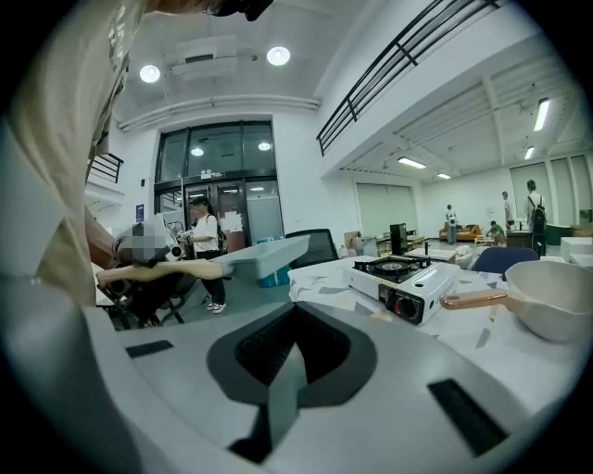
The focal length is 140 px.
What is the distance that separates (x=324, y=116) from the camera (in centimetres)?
325.3

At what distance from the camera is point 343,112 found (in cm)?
236.4

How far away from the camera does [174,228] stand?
276.5 cm

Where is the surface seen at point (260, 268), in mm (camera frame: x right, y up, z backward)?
(-57, -52, -210)

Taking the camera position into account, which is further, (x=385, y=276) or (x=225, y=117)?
(x=225, y=117)

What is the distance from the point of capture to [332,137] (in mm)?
3085

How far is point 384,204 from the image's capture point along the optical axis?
14.810 feet

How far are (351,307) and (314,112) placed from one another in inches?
211.02

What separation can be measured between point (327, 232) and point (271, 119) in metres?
4.273

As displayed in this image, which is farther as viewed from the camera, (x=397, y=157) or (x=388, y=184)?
(x=388, y=184)

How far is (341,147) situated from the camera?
2.633m

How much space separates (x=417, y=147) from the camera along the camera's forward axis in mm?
2280

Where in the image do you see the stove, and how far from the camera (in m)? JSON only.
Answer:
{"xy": [404, 278], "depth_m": 0.324}

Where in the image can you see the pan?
(560, 302)

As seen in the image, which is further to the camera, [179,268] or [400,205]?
[400,205]

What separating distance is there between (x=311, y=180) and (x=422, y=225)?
505.5 centimetres

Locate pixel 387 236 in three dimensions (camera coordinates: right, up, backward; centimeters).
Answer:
(320.0, -6.6, -446.5)

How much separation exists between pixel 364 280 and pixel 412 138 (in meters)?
3.497

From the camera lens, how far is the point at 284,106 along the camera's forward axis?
332.5 cm
